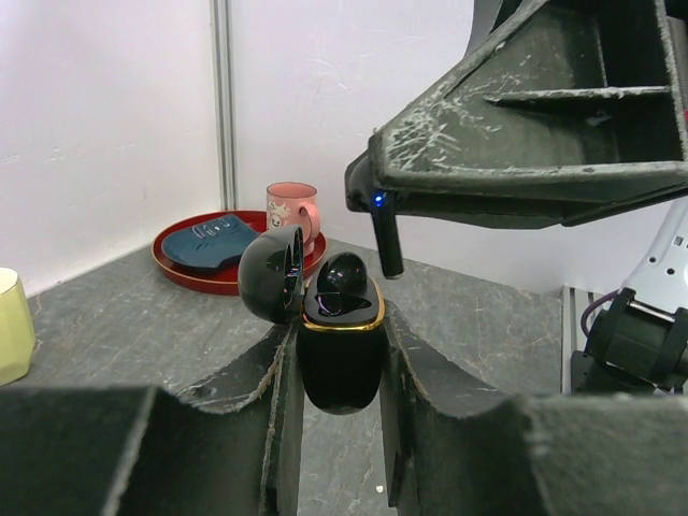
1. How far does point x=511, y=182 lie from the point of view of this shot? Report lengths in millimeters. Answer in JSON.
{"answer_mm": 102}
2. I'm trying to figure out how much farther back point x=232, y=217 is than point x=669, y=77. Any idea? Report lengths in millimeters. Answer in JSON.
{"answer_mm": 720}
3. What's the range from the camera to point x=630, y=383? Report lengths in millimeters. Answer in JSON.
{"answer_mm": 429}
